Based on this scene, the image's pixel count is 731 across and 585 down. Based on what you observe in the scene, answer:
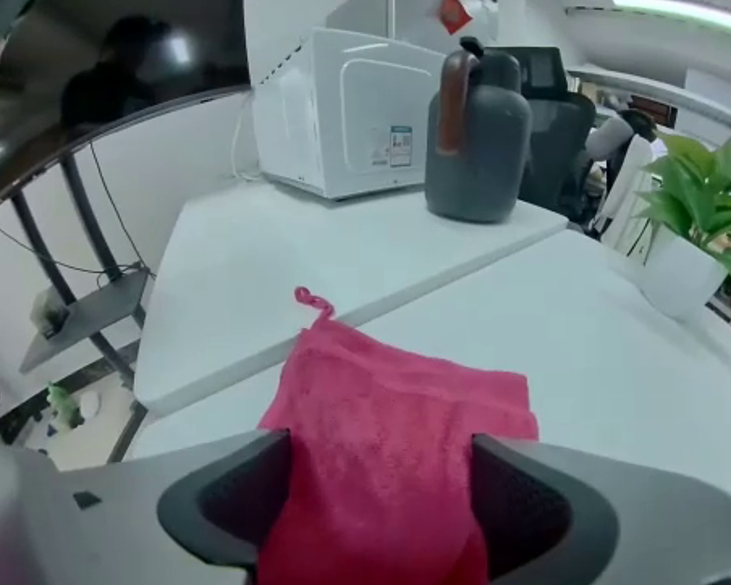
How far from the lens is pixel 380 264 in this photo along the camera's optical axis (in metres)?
0.227

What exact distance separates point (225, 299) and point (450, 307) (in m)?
0.186

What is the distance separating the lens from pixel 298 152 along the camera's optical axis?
1.255 ft

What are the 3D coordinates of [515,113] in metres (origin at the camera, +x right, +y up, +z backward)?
(0.164, 0.207, -0.216)

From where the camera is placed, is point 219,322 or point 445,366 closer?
point 445,366

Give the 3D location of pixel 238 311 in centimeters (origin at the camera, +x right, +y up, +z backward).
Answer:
(-9.9, -1.3, -18.0)

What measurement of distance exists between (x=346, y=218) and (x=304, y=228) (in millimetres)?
60

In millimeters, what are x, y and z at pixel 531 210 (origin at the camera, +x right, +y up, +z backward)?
(293, 153, -375)

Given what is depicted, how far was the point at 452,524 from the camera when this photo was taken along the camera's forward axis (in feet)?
0.201

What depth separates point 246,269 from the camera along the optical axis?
236 mm

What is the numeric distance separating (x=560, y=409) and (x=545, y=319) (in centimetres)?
8.4

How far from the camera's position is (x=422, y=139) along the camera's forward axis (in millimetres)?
395

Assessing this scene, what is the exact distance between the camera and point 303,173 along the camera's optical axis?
404 millimetres

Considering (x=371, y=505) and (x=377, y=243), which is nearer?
(x=371, y=505)

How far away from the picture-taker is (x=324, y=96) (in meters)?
0.281

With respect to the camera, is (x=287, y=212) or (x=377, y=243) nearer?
(x=377, y=243)

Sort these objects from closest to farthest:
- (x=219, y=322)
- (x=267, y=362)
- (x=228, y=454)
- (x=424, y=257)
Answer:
(x=228, y=454) → (x=267, y=362) → (x=219, y=322) → (x=424, y=257)

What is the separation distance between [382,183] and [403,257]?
22.2cm

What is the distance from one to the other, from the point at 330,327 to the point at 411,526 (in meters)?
0.111

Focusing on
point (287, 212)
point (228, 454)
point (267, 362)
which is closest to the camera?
point (228, 454)

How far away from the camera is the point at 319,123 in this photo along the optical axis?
0.300 metres

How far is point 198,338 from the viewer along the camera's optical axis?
15.7cm

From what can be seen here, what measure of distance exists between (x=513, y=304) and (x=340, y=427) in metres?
0.169
